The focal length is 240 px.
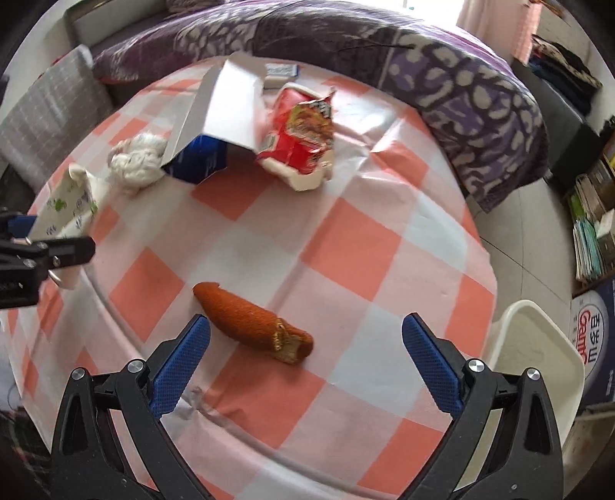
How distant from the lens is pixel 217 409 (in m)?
0.114

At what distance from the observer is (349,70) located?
29.4cm

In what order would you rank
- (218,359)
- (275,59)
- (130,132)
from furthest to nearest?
(275,59), (130,132), (218,359)

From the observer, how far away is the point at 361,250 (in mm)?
159

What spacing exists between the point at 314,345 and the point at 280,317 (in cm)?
2.7

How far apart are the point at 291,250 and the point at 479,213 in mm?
592

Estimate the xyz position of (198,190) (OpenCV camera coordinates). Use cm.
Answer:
(-9.2, -5.1, 18.2)

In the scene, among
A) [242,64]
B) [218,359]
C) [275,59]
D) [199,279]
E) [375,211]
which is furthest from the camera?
[275,59]

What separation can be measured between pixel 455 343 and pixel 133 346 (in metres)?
0.227

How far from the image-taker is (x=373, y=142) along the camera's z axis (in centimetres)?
20.4

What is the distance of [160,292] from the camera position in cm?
14.4

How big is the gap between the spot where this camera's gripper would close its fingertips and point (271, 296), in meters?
0.029

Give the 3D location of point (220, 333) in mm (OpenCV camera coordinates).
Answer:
(-55, 51, 135)

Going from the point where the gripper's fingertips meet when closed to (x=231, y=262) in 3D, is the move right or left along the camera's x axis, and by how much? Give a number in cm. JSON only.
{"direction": "left", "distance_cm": 5.3}

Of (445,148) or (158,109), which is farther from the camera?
(445,148)

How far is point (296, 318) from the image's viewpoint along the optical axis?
0.461 feet

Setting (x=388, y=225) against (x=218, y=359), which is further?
(x=388, y=225)

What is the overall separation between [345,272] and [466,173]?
297mm

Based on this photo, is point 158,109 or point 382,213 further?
point 158,109

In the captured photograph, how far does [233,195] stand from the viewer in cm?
17.8

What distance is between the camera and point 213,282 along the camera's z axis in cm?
14.8

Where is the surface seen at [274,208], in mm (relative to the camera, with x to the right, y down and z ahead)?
(-24, -32, 171)

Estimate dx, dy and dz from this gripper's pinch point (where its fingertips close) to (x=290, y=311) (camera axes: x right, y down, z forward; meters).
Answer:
(-0.012, 0.000, 0.013)

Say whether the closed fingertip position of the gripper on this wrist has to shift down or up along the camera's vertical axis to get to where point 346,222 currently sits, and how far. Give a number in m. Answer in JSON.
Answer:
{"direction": "up", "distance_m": 0.057}

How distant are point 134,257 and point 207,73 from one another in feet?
0.659

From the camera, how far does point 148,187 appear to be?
7.29 inches

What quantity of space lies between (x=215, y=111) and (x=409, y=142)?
193 millimetres
